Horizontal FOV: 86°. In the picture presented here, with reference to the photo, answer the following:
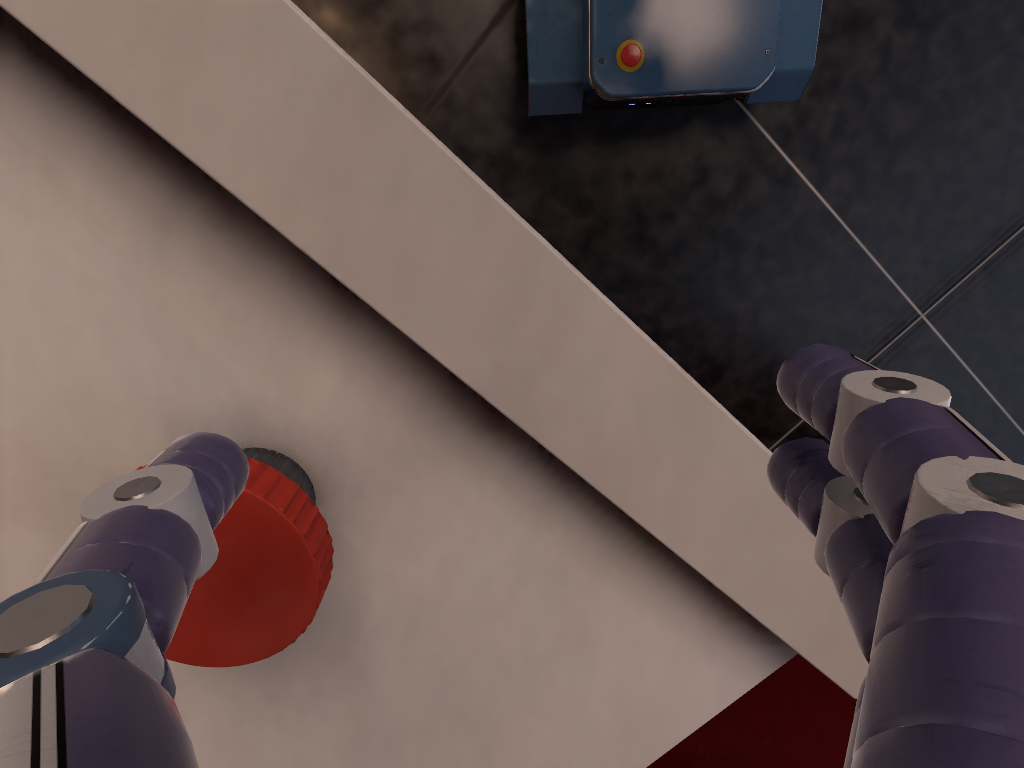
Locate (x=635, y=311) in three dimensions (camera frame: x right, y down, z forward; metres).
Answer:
(0.301, -0.177, 1.346)

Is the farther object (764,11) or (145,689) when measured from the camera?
(764,11)

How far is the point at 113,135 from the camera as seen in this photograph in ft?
0.932

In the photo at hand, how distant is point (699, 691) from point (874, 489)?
0.421 metres

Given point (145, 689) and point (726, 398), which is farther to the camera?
point (726, 398)

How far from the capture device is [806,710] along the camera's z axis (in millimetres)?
1494

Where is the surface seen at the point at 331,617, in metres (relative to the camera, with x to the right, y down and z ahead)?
(-0.129, 0.166, 0.393)

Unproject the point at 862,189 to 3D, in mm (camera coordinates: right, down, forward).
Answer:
(803, -446, 1264)

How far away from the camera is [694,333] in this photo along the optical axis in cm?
136.9

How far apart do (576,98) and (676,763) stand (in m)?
1.857

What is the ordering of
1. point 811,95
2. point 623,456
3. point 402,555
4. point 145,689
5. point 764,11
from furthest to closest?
1. point 811,95
2. point 764,11
3. point 402,555
4. point 623,456
5. point 145,689

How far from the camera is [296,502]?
286mm

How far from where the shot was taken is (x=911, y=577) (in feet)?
0.191

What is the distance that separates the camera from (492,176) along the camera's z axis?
1232 mm

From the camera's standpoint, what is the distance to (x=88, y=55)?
0.751ft

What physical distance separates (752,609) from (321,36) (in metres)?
0.378

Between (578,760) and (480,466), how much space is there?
11.05 inches

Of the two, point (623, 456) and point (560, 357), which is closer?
point (560, 357)

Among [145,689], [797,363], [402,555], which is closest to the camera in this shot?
[145,689]

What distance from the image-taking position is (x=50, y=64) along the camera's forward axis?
0.894ft

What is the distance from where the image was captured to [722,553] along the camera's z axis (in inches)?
12.73

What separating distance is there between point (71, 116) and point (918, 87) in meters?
1.521

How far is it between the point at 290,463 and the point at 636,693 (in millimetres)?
313
